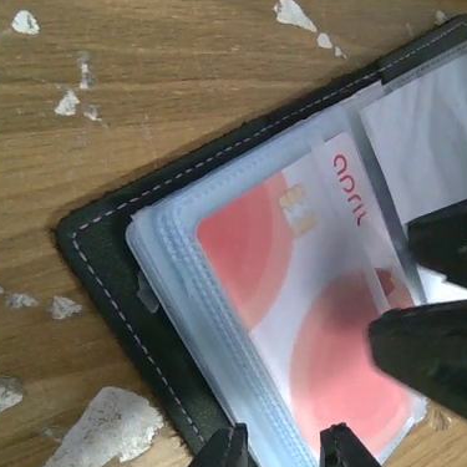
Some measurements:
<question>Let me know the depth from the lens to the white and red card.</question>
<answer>4.7 in</answer>
